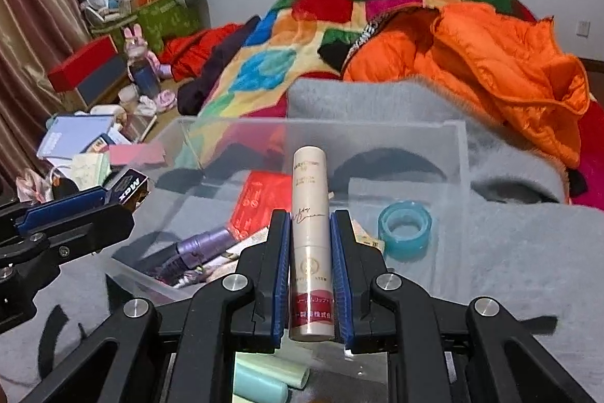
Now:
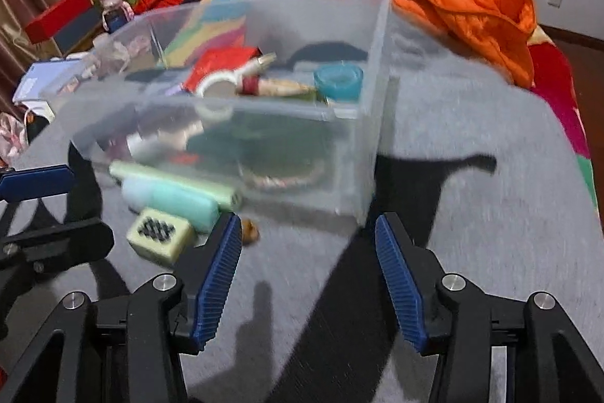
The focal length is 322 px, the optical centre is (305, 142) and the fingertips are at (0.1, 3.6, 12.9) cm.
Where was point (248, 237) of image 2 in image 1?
out of view
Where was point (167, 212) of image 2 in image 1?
[236, 392]
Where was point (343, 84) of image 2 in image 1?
[410, 236]
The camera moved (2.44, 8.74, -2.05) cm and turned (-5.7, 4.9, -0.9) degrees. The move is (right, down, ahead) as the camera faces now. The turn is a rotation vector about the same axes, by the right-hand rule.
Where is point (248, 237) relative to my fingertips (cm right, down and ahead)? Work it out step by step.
Same point in image 1: out of view, so can't triangulate
Depth by eye ≈ 16.5 cm
Right of the camera ≈ -3.1 cm
Down from the camera ≈ 5.1 cm
From the fingertips = (right, down, depth) − fingertips = (-3.1, 5.1, 16.5) − (0.1, 3.6, 12.9) = (-3.2, 1.5, 3.6) cm
Would the fingertips close on that exact spot? no
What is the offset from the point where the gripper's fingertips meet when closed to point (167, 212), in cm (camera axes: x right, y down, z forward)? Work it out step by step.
Same point in image 1: (236, 392)
Lens distortion: too large to triangulate
Depth by eye ≈ 16.7 cm
Right of the camera ≈ -7.8 cm
Down from the camera ≈ 4.0 cm
From the fingertips = (right, down, depth) − fingertips = (-7.8, 4.0, 16.7) − (0.1, 3.6, 12.9) = (-7.9, 0.4, 3.8) cm
Would the fingertips close on that exact spot? no
